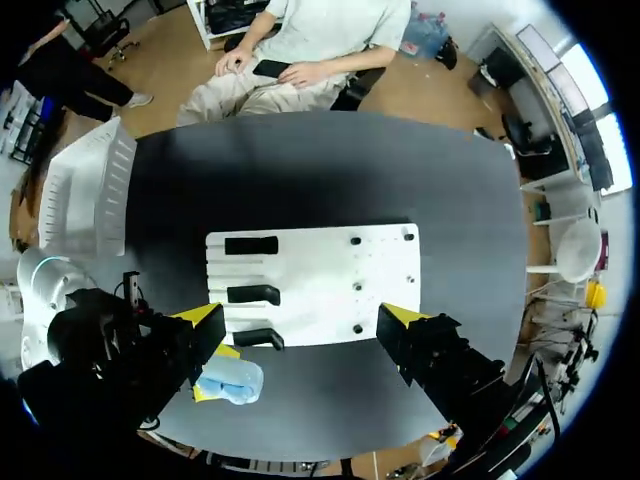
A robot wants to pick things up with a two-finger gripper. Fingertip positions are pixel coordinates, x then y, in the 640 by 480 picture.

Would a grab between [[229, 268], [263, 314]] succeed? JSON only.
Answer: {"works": true}

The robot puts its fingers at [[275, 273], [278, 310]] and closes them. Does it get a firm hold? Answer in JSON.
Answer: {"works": true}

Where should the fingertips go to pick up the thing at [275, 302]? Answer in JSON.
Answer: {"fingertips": [[254, 276], [257, 308]]}

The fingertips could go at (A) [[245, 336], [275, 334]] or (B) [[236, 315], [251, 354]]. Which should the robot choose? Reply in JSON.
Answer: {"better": "B", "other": "too_narrow"}

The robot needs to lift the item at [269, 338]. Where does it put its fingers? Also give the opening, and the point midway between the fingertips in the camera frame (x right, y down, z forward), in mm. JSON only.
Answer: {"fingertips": [[257, 321], [262, 348]], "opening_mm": 40, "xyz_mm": [-63, 133, 249]}

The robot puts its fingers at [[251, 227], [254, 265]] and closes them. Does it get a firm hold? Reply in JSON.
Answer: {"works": true}

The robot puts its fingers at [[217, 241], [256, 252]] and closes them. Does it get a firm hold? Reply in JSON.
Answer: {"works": false, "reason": "finger_hits_object"}

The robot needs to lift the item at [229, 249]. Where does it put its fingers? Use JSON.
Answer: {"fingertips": [[254, 230], [254, 262]]}

